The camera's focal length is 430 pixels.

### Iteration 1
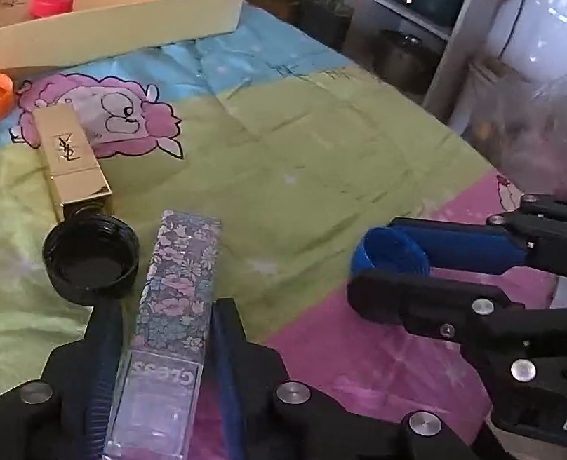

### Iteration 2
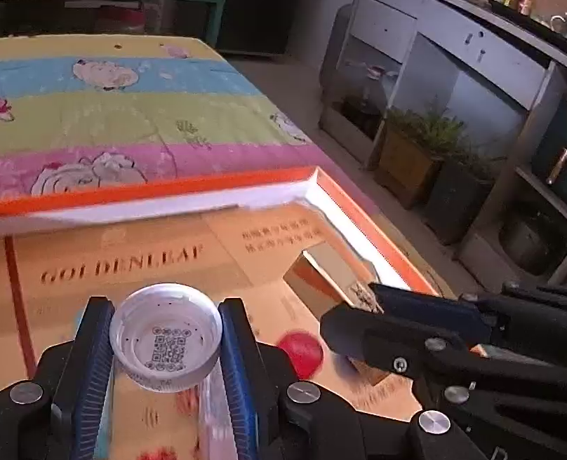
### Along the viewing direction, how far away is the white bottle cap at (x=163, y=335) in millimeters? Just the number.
112

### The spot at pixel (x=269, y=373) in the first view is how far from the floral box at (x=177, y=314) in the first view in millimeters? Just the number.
34

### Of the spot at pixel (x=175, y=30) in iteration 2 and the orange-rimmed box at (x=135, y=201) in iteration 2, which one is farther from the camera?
spot at pixel (x=175, y=30) in iteration 2

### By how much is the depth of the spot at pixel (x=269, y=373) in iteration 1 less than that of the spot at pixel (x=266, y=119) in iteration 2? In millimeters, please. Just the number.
427

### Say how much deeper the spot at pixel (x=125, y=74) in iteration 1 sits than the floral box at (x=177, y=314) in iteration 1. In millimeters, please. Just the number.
98

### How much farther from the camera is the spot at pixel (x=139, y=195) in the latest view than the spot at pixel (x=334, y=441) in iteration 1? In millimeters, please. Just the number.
223

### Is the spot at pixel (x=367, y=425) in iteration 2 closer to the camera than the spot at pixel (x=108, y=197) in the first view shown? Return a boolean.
true

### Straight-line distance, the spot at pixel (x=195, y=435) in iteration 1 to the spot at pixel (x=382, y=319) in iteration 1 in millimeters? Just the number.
74

